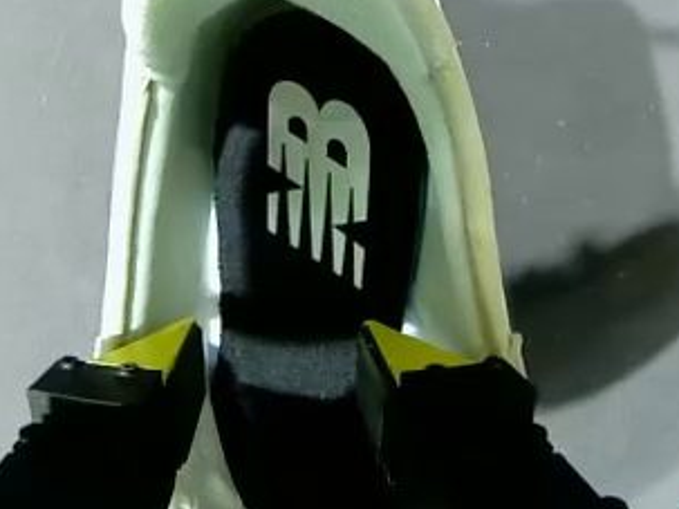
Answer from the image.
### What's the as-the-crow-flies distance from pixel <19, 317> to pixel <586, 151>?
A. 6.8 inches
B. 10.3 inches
B.

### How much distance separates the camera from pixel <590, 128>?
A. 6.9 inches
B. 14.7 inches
A.

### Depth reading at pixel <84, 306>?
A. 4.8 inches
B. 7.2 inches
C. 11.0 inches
B.

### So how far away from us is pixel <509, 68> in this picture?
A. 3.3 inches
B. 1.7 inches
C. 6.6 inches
C.

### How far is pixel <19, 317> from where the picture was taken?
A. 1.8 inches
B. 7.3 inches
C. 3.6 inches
B.

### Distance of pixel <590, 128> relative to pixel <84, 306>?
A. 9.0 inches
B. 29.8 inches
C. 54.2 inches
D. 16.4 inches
A.

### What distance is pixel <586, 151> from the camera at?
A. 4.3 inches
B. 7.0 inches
B.

